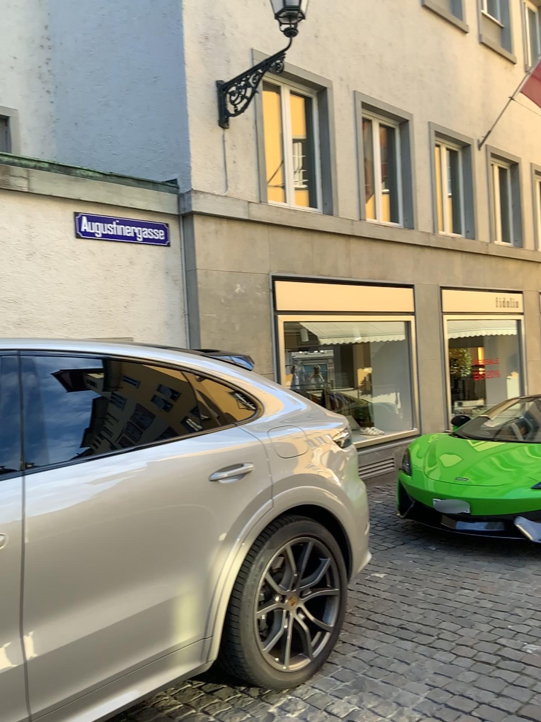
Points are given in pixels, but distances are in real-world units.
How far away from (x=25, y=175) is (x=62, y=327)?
1.18m

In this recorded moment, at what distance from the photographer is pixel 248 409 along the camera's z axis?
2.86 metres

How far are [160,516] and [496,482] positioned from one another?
10.2 feet

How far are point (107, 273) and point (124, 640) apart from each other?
11.3ft

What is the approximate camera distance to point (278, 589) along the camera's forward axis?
2.75 meters

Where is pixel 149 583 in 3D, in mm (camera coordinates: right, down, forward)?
(-439, 843, 2201)

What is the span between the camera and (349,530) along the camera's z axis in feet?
9.93

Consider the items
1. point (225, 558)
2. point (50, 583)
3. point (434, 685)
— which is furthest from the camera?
point (434, 685)

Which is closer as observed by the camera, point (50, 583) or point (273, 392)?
point (50, 583)

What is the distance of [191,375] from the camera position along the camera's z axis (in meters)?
2.76

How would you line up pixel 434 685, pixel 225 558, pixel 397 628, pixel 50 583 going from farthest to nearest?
pixel 397 628, pixel 434 685, pixel 225 558, pixel 50 583

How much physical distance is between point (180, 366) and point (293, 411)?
0.64 m

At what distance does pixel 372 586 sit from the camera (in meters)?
3.84

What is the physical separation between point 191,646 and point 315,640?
733mm

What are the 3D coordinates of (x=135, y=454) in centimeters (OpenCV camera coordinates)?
(-50, 38, 226)

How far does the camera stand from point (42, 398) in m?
2.12

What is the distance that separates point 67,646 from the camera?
76.9 inches

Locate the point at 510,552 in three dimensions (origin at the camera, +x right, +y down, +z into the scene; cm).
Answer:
(179, 148, 447)

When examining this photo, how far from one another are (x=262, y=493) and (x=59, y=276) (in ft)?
9.64

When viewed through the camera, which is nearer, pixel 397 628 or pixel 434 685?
pixel 434 685

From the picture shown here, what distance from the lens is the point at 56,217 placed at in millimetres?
4734

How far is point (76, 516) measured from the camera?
6.61 feet
